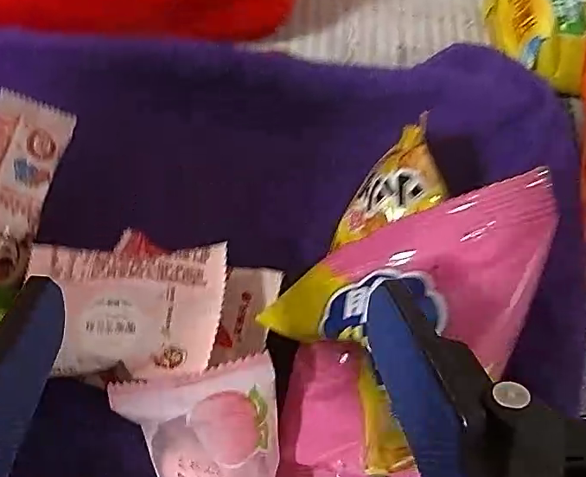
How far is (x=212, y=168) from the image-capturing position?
231 millimetres

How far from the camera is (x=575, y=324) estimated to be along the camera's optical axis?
0.577 ft

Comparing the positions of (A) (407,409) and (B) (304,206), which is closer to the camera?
(A) (407,409)

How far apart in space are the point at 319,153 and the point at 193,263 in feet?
0.26

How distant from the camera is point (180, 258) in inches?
7.31

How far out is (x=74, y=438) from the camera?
7.65 inches

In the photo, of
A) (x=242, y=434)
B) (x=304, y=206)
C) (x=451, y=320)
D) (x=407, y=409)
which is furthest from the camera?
(x=304, y=206)

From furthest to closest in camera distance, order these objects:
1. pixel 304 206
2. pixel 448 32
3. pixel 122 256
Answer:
pixel 448 32 > pixel 304 206 > pixel 122 256

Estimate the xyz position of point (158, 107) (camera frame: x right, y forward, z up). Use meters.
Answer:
(-0.061, 0.231, 0.059)

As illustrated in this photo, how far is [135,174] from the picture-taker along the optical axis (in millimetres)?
231

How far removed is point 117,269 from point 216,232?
0.05 meters

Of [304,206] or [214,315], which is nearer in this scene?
[214,315]

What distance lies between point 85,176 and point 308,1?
0.511 ft

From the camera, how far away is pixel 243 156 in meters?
0.23

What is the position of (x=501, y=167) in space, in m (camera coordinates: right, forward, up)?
(0.087, 0.208, 0.026)

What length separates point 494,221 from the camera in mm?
141

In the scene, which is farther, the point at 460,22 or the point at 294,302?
the point at 460,22

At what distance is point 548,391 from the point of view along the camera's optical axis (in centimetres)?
16.9

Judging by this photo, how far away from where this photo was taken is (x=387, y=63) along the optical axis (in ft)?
0.86

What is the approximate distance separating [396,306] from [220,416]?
0.261 feet

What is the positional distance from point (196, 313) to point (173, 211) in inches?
2.60

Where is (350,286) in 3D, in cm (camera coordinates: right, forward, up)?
(1.7, 15.8, -1.5)
